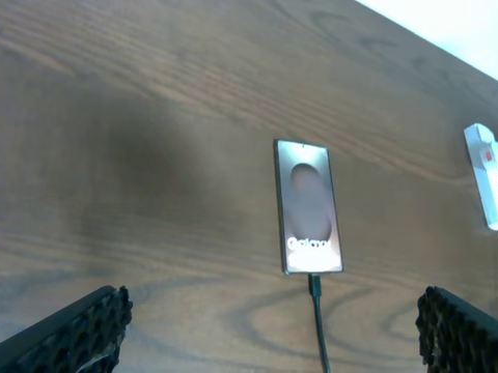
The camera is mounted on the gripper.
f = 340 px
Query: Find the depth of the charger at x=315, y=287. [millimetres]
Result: 371mm
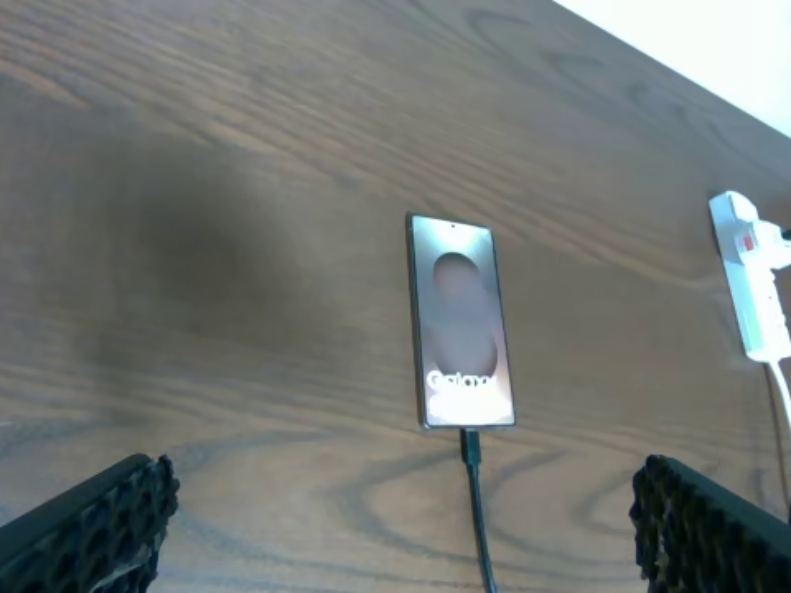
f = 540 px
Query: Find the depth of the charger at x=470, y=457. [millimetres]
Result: 368mm
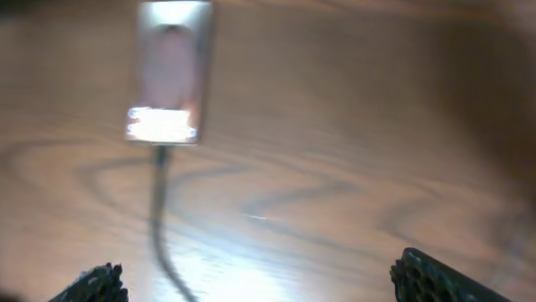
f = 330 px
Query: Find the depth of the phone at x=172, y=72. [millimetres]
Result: 362mm
